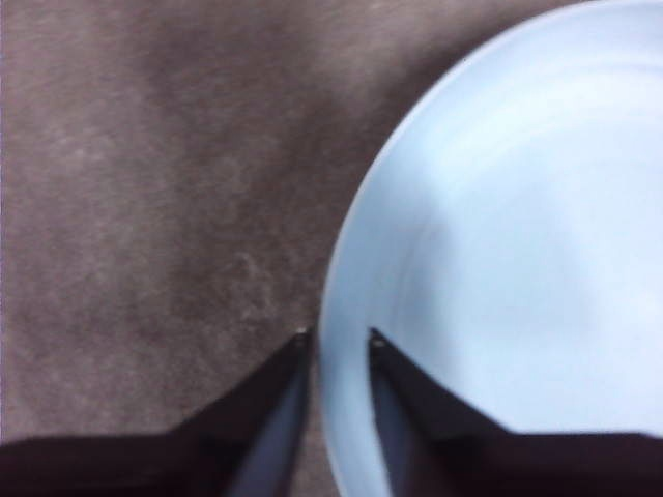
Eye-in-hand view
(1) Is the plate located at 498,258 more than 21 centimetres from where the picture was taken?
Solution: No.
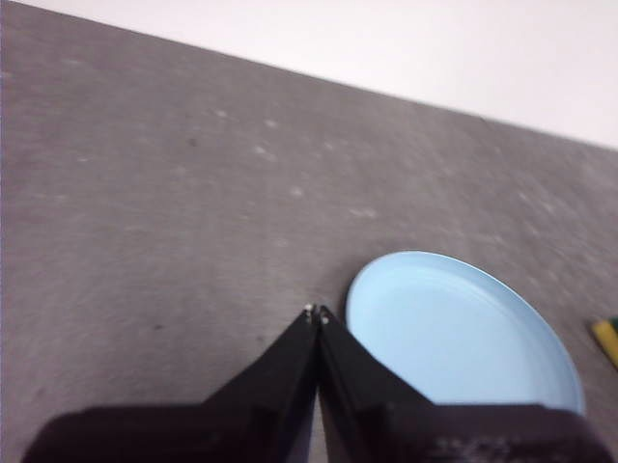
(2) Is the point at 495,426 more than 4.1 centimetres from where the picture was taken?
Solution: Yes.
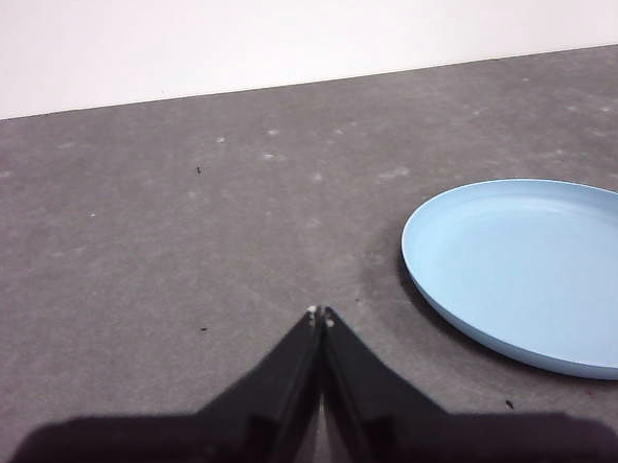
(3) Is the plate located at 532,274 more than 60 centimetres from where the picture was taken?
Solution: No.
